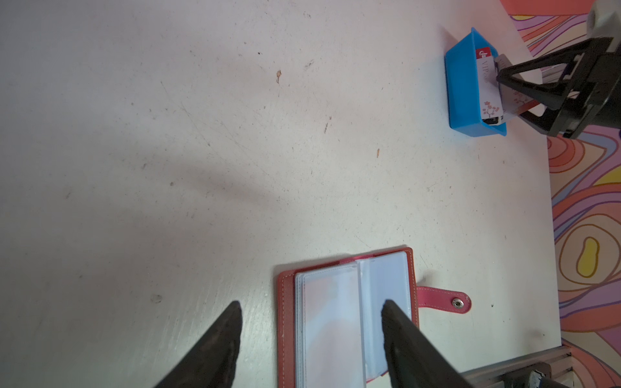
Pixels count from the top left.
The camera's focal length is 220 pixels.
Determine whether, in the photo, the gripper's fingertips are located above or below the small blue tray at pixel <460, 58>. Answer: Below
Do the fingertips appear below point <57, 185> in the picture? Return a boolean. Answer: True
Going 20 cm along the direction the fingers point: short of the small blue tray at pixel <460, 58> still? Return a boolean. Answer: True
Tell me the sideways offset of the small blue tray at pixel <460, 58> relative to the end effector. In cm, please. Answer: 21.4 cm to the right
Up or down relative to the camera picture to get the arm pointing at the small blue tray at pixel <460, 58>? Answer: Up
